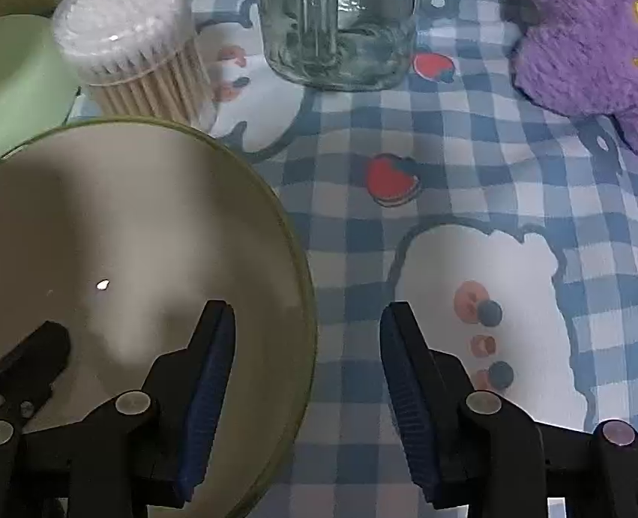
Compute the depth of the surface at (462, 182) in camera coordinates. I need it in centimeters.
about 19.0 centimeters
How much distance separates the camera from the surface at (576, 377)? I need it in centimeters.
about 15.5 centimeters
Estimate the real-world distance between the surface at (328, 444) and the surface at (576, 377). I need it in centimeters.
about 9.7 centimeters
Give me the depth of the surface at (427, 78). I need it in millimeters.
about 216 millimeters
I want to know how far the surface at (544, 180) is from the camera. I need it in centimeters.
about 18.8 centimeters
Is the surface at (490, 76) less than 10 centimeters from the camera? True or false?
false
